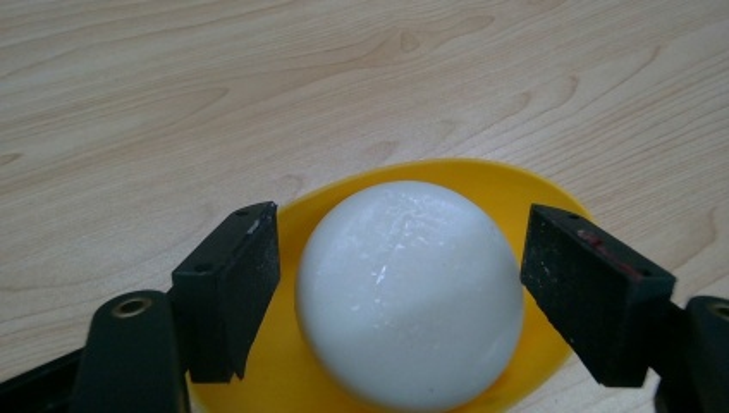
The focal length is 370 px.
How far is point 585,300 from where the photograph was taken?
0.248 ft

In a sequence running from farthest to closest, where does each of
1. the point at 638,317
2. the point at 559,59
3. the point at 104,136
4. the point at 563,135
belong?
the point at 559,59
the point at 563,135
the point at 104,136
the point at 638,317

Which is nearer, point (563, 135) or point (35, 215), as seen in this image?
point (35, 215)

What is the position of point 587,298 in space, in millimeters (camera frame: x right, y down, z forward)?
(45, 19, 75)

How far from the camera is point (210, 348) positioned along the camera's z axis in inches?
2.65

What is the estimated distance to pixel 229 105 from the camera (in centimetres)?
19.1

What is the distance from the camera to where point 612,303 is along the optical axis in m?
0.069

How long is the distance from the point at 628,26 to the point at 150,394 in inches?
11.96

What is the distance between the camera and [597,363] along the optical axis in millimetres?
73

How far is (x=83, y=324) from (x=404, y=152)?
157 mm

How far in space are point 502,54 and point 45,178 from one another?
24.5cm

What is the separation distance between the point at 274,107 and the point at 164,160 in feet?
0.194

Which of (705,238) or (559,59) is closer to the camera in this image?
(705,238)

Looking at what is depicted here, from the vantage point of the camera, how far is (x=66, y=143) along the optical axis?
0.176 meters

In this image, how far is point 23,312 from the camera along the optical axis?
0.483 feet

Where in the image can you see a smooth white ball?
[411,288]

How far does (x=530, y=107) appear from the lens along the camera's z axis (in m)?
0.205

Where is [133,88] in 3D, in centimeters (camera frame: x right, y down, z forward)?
(-11.9, -6.1, 19.1)

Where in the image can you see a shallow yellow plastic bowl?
(296,221)
